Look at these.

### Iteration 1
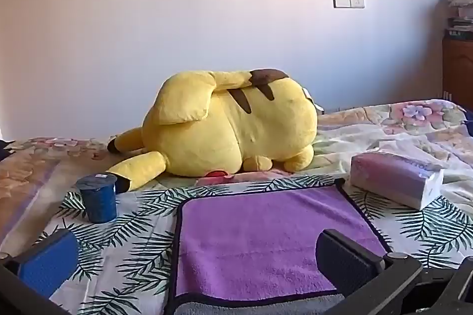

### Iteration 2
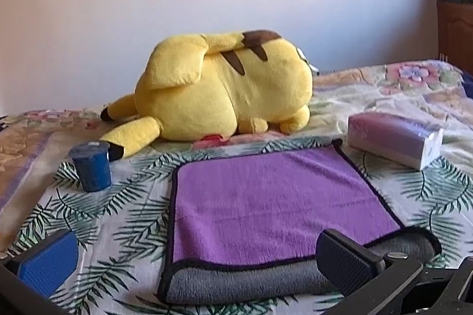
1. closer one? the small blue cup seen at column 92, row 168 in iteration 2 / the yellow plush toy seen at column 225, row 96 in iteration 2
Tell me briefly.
The closer one is the small blue cup.
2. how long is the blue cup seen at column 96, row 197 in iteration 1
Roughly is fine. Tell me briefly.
Looks like 0.08 m.
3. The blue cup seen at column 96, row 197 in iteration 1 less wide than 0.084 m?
Yes.
